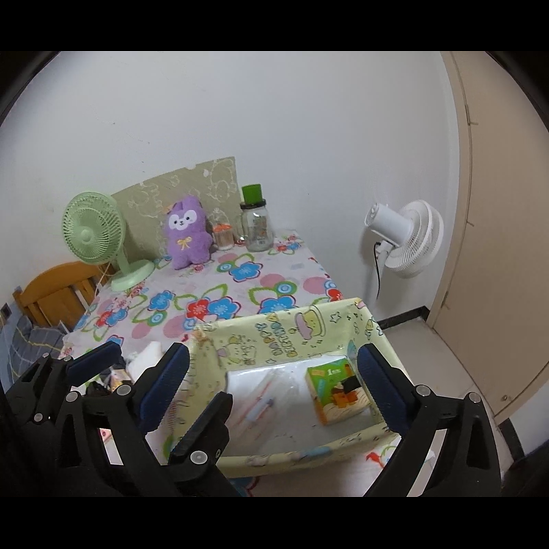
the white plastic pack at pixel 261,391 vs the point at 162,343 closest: The white plastic pack at pixel 261,391.
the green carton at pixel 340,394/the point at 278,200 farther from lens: The point at 278,200.
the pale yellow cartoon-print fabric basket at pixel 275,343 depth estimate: 242 mm.
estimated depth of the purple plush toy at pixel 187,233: 552 mm.
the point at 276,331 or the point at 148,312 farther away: The point at 148,312.
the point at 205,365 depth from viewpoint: 211 mm.
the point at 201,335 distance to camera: 220 mm.
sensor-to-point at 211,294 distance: 449 mm.
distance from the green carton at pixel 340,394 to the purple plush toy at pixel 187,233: 542 mm.
